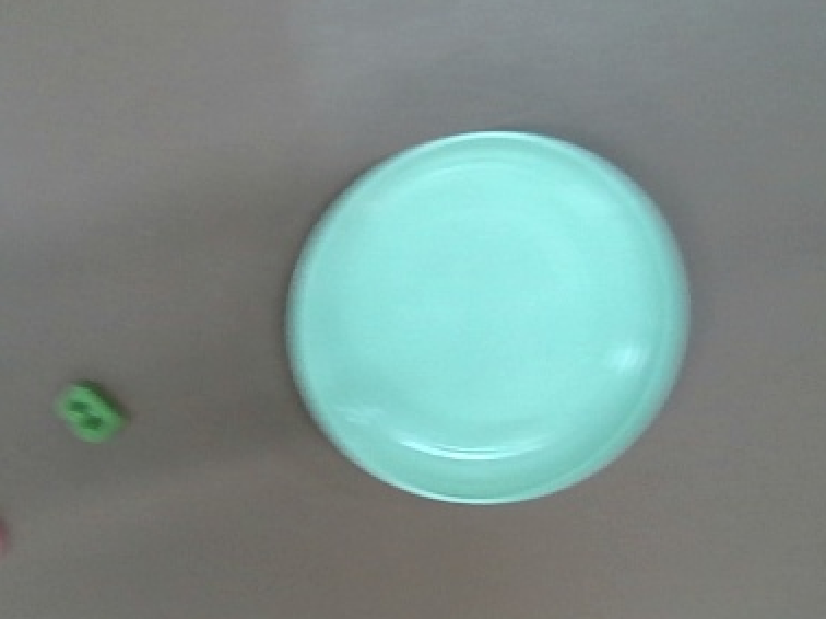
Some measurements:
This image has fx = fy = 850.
camera depth of the round light green plastic plate (mm): 453
breadth of the round light green plastic plate (mm): 202
